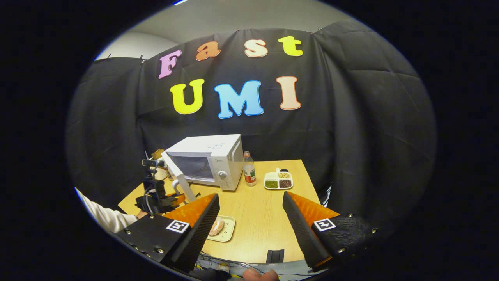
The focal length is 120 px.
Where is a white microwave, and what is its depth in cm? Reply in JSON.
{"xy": [207, 157], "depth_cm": 56.6}
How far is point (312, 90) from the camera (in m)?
0.74
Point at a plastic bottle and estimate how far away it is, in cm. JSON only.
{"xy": [250, 178], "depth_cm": 61.9}
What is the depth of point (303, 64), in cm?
68.8
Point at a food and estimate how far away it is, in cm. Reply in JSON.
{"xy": [219, 223], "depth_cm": 37.6}
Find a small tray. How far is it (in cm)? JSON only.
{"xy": [273, 175], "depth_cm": 68.2}
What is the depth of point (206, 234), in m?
0.08
